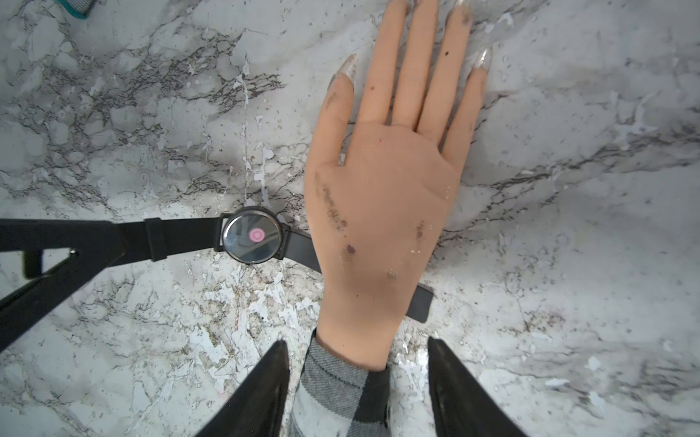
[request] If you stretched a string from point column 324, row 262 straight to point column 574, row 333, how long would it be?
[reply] approximately 14.8 cm
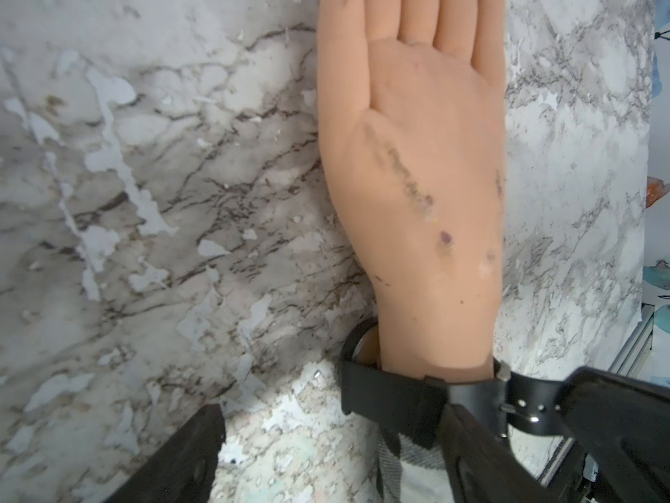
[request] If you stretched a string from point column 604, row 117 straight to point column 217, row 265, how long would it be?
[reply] approximately 39.6 cm
